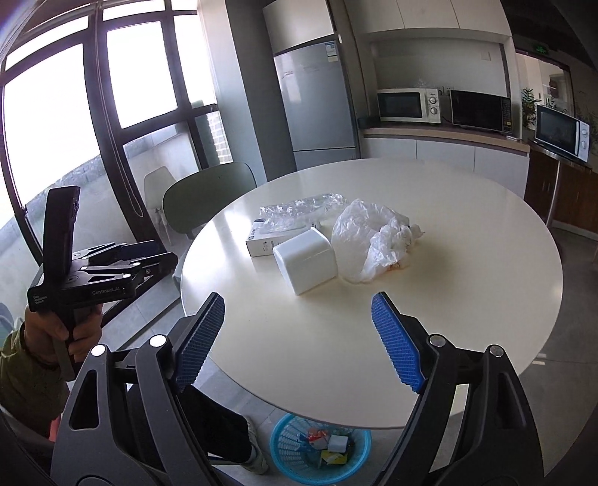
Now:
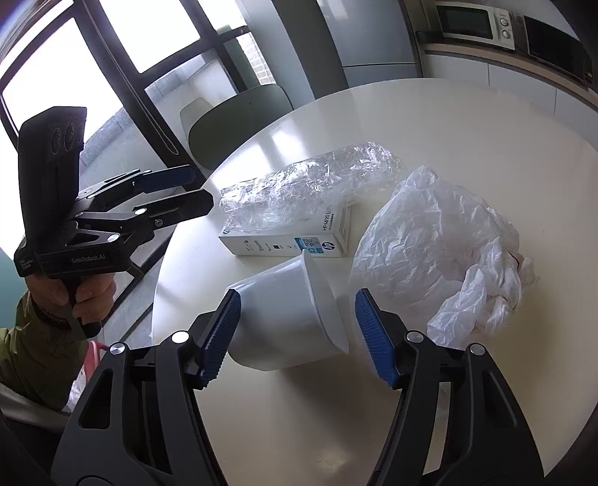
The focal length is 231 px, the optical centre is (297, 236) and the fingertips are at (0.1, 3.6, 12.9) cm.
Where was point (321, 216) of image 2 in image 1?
[310, 225]
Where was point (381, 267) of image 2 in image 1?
[345, 231]
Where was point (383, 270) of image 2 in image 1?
[346, 232]
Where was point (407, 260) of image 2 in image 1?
[355, 225]
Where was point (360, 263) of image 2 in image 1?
[333, 235]
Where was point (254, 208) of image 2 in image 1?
[275, 220]
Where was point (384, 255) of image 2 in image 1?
[346, 227]
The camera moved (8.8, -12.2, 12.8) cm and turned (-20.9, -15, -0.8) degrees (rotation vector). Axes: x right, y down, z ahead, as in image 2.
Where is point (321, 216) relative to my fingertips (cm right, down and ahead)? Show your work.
Same point in image 1: (310, 225)
Lens distortion: small
With the camera's turn undone = (310, 225) rotated by (20.9, 15, 0.8) degrees = (379, 132)
Shift in y = 132 - 216 = -84 px
Pixels from centre = 132 - 236 = -104 px
Depth = (focal length · move down - pixels from centre · move ahead) / shift = (231 · (-12.2) - (-104) · 12.8) / (-84) = (-2818.2 - (-1331.2)) / (-84) = -1487 / (-84) = 17.7 cm
Right of the camera = (x - centre x) · depth / focal length = (321 - 297) · 17.7 / 231 = 1.8 cm
Down from the camera = (y - centre y) · depth / focal length = (216 - 236) · 17.7 / 231 = -1.5 cm
Offset = (right, down, depth) - fingertips = (1.8, -1.5, 17.7) - (0.1, 3.6, 12.9) = (1.7, -5.1, 4.8) cm
Is that point where the fingertips would close? no
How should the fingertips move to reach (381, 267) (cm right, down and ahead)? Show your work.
Same point in image 1: (345, 231)
Lens distortion: small
With the camera's turn undone = (345, 231) rotated by (20.9, 15, 0.8) degrees = (422, 138)
Shift in y = 138 - 267 = -129 px
Pixels from centre = 138 - 236 = -98 px
Depth = (focal length · move down - pixels from centre · move ahead) / shift = (231 · (-12.2) - (-98) · 12.8) / (-129) = (-2818.2 - (-1254.4)) / (-129) = -1563.8 / (-129) = 12.1 cm
Right of the camera ≈ 4.6 cm
Down from the camera ≈ 1.7 cm
Offset = (right, down, depth) - fingertips = (4.6, 1.7, 12.1) - (0.1, 3.6, 12.9) = (4.5, -1.9, -0.8) cm
Is that point where the fingertips would close? no
